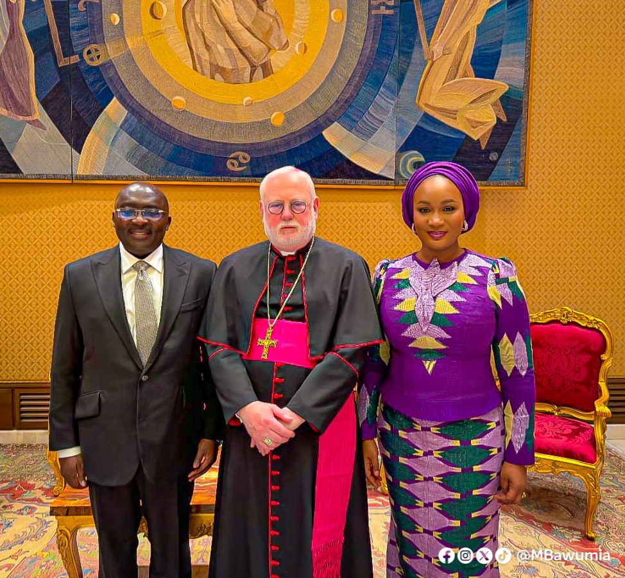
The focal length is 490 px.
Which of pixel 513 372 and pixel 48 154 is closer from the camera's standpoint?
pixel 513 372

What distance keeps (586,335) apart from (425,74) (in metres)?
2.47

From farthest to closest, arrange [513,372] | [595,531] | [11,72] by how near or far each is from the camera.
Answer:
[11,72] → [595,531] → [513,372]

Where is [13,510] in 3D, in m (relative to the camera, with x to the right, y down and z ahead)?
(-1.98, 1.47, 3.27)

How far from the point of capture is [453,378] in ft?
5.74

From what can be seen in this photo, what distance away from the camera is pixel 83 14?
159 inches

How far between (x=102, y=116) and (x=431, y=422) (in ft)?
12.3

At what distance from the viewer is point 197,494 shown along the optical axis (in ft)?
7.82

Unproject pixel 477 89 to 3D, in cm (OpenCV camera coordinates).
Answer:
(140, -170, 420)

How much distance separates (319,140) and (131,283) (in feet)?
9.06

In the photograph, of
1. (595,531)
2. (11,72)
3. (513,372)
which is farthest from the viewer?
(11,72)

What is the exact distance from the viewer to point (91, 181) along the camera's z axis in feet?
13.7

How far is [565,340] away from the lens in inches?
139

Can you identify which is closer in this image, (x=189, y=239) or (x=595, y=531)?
(x=595, y=531)

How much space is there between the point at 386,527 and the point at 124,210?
8.23 ft

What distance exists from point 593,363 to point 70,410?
324 cm

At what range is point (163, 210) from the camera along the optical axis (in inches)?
75.5

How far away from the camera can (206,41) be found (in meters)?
4.12

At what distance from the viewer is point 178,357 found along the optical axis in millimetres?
1846

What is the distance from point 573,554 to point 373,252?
2.64 meters

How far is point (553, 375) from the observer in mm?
3564

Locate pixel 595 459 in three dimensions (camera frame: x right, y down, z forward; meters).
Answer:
(1.76, 1.06, 3.07)

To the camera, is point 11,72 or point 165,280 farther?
point 11,72
